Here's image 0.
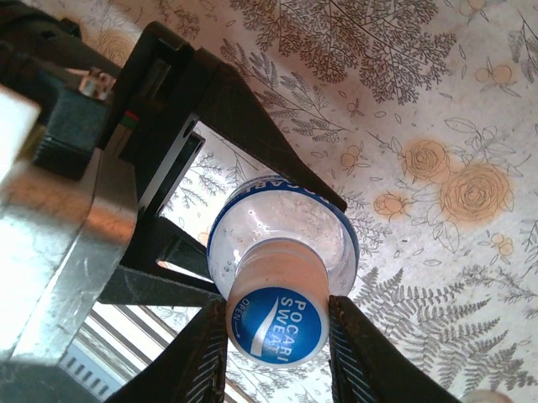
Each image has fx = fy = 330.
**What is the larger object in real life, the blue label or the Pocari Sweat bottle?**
the Pocari Sweat bottle

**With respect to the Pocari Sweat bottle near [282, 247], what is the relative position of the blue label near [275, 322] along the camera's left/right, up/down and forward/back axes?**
0.3 centimeters left; 1.9 centimeters down; 1.6 centimeters back

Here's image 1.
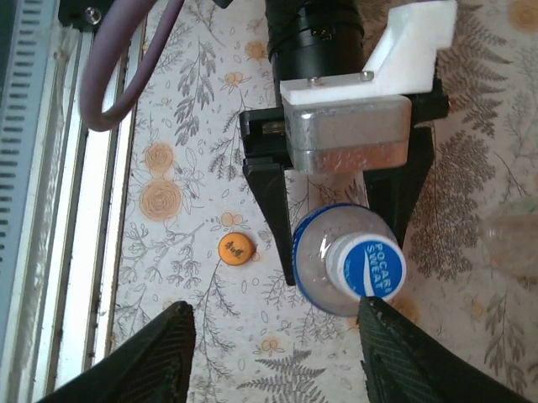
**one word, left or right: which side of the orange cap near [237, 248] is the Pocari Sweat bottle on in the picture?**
right

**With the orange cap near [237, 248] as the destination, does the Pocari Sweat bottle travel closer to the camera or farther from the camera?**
farther

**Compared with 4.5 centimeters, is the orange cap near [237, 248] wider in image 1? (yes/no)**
no

